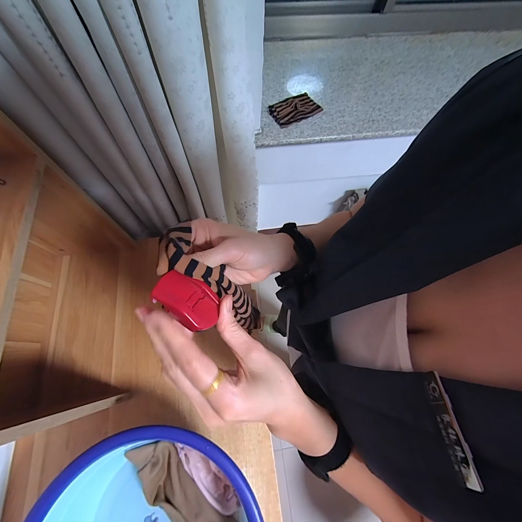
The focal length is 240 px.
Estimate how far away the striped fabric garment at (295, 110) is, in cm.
69.2
